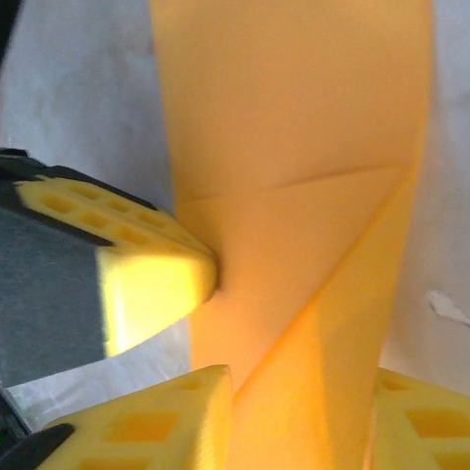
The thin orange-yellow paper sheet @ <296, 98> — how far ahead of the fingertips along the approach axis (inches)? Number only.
1.7
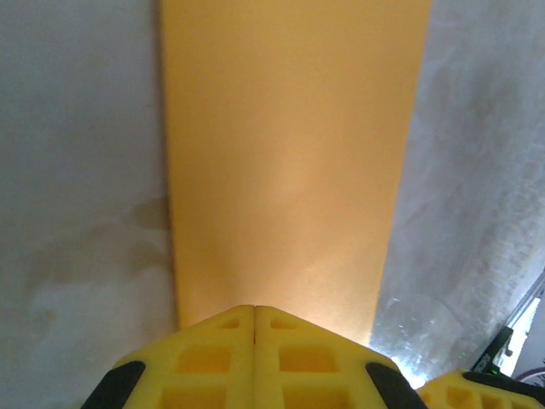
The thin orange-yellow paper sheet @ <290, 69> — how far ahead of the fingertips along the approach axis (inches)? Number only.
0.9
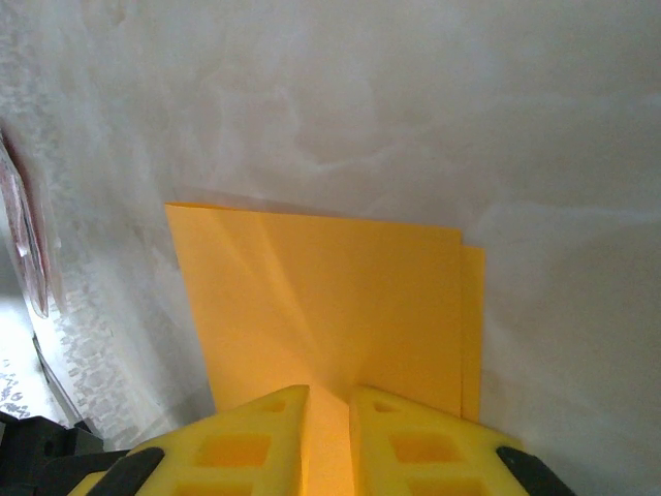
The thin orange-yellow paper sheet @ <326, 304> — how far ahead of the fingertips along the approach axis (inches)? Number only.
0.3
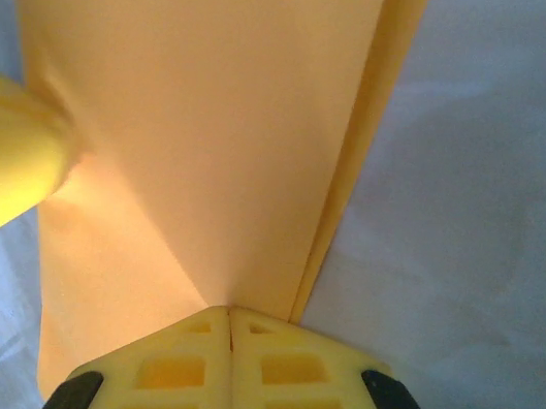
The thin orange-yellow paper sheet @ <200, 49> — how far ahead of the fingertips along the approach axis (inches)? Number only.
0.5
